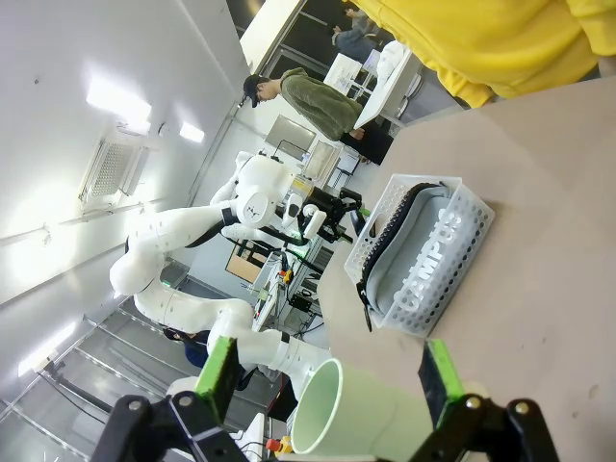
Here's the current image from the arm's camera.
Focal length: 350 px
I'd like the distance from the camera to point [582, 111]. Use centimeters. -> 30.2 cm
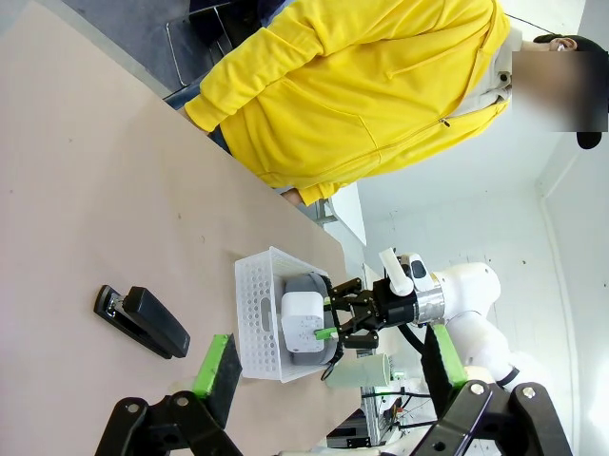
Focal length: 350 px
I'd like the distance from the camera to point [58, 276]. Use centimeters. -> 26.8 cm
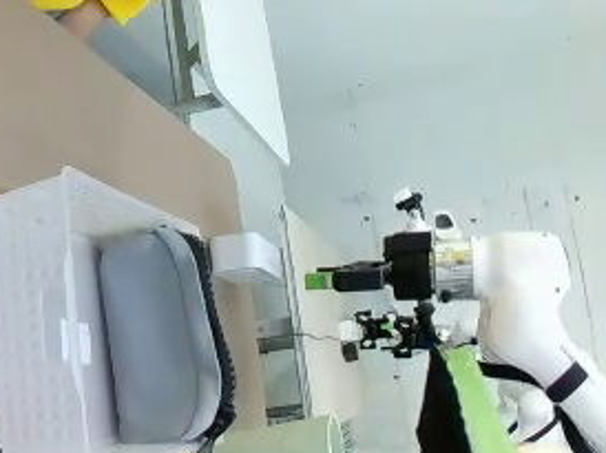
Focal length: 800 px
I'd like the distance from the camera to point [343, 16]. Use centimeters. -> 307.6 cm
